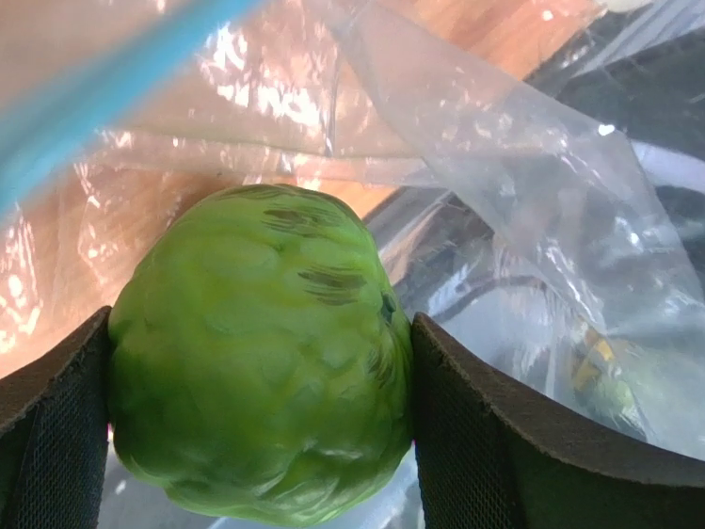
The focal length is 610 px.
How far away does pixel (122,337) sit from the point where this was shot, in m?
Roughly 0.119 meters.

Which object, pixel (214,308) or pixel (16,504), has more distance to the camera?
Pixel (214,308).

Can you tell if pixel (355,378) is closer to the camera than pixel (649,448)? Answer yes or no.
No.

